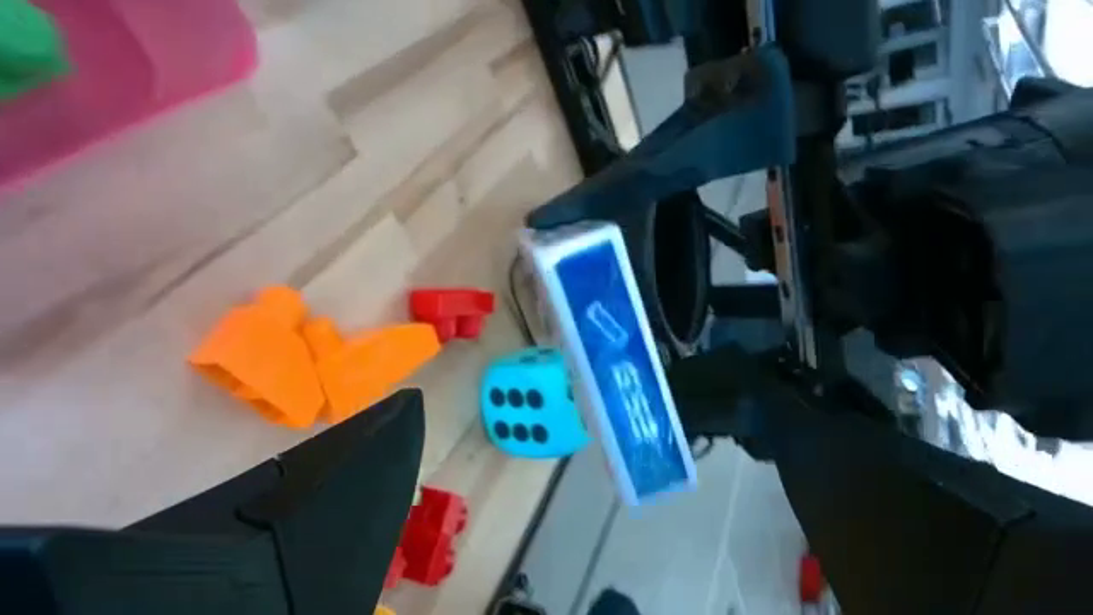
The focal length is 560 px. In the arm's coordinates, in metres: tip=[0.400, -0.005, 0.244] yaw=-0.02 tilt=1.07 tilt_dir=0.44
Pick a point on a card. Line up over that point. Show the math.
Card: at (610, 390)
Spot straight below the gripper: (88, 374)
Error right in the image ≈ 0.015 m
Error up in the image ≈ 0.003 m
Image right, in the arm's axes = (cos(yaw), sin(yaw)) = (cos(-0.02), sin(-0.02)) = (1.000, -0.020)
Image up, in the arm's axes = (-sin(yaw), cos(yaw)) = (0.020, 1.000)
Move = error right × image right + error up × image up = 0.015 × (1.000, -0.020) + 0.003 × (0.020, 1.000) = (0.015, 0.003) m
New position = tip + move = (0.400, -0.005) + (0.015, 0.003) = (0.415, -0.002) m
Length of the move = √(0.015² + 0.003²) = 0.015 m
Lined up before the move (within 0.02 m)? 0.015 < 0.02, so yes
